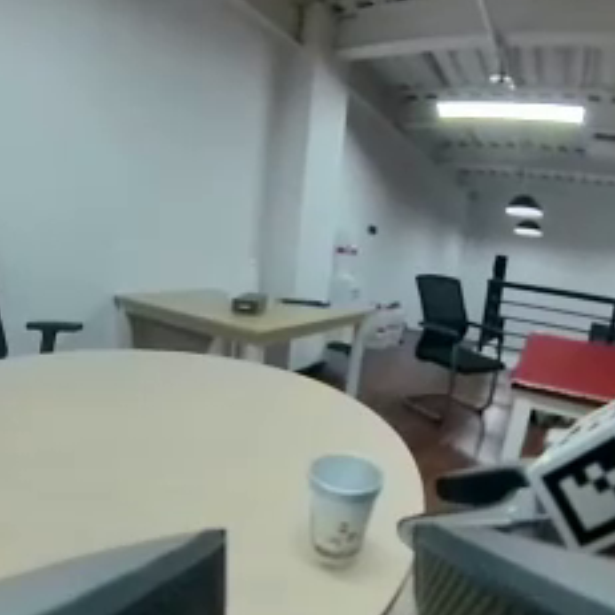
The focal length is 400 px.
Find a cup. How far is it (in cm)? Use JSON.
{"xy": [347, 507], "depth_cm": 34.6}
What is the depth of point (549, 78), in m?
2.719
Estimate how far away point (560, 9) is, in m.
1.625
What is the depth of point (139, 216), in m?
1.813
